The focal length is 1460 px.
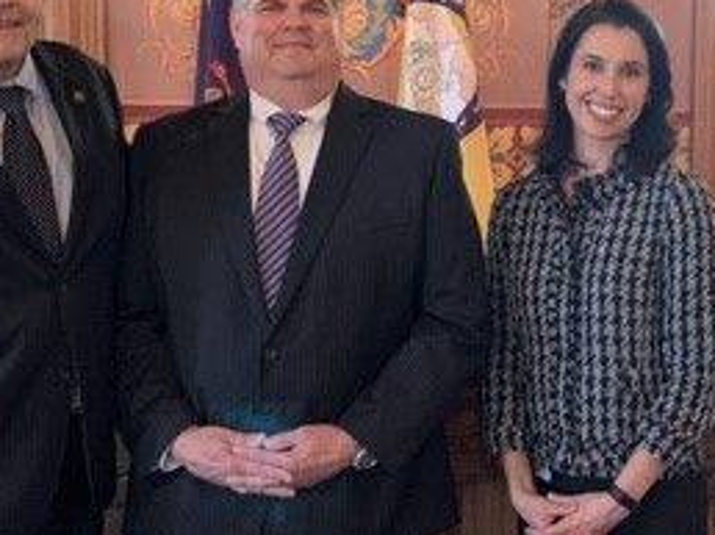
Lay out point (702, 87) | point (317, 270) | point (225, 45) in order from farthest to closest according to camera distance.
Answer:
1. point (702, 87)
2. point (225, 45)
3. point (317, 270)

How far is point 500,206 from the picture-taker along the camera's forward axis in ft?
7.49

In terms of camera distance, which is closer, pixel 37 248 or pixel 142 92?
pixel 37 248

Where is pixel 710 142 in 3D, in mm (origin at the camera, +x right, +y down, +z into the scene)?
(1560, -550, 6325)

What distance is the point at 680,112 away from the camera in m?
6.24

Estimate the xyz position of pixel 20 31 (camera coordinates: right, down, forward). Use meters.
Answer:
(-0.49, -0.35, 2.18)

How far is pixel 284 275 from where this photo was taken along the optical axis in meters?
2.16

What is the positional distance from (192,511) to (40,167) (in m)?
0.55

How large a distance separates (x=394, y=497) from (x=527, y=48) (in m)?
3.69

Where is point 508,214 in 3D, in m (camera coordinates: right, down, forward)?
(0.23, -0.08, 2.25)

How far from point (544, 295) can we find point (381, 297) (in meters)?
0.24

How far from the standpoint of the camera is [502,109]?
5.66 m

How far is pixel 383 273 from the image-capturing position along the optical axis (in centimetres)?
218

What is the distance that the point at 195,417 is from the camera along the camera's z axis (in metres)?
2.20

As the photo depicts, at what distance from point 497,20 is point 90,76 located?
3.43 metres

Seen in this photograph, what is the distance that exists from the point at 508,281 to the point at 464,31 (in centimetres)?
301

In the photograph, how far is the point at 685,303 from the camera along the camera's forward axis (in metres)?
2.14

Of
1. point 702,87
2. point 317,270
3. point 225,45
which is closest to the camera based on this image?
point 317,270

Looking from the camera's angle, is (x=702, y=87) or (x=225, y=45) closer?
(x=225, y=45)

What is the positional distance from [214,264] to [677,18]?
444 centimetres

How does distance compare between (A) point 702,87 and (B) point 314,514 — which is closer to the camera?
(B) point 314,514

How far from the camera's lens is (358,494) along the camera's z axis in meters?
2.17

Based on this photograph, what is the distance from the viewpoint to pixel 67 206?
221cm
